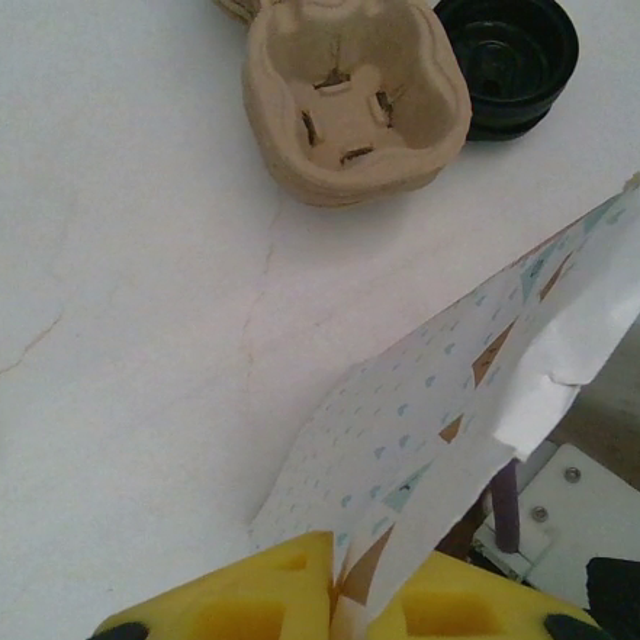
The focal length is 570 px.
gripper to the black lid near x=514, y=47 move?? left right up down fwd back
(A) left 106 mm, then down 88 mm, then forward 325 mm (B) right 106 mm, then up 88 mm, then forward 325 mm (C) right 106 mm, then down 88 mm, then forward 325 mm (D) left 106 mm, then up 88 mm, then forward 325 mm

(B)

